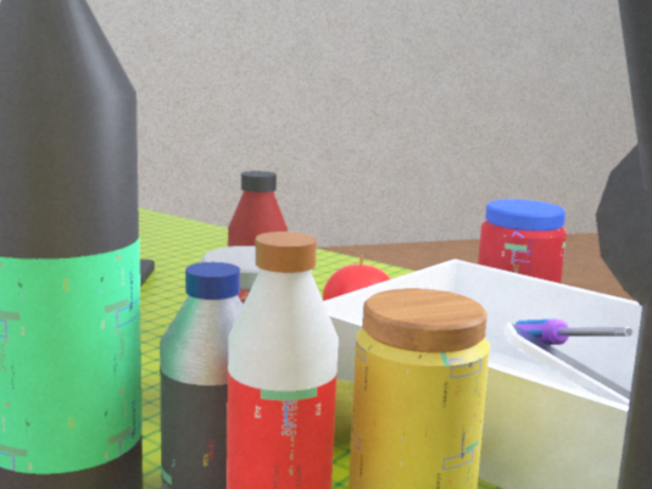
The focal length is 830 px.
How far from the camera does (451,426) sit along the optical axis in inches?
16.82

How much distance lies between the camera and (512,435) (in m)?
0.500

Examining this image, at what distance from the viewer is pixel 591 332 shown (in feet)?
1.764

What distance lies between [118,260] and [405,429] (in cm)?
17.1

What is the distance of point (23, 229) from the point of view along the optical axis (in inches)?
15.67

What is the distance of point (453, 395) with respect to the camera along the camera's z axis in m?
0.423

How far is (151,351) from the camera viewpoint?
27.67 inches

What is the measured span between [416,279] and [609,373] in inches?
6.71

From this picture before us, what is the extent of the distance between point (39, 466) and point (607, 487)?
30.8 centimetres

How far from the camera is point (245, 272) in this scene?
55.3 cm

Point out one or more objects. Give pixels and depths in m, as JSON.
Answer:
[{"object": "jar", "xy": [417, 412], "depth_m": 0.423}, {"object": "bottle", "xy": [282, 396], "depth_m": 0.397}, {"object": "screwdriver", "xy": [561, 331], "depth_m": 0.572}]

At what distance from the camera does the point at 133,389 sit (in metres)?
0.454

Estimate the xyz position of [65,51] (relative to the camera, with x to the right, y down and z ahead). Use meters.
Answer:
(-0.124, -0.091, 0.393)

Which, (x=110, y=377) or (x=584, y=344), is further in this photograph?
(x=584, y=344)

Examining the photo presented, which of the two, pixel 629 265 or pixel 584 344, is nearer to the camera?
pixel 629 265

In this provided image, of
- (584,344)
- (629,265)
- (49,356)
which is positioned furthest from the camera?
(584,344)

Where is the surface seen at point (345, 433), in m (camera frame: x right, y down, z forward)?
(0.013, 0.123, 0.538)

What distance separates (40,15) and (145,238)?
0.702 m
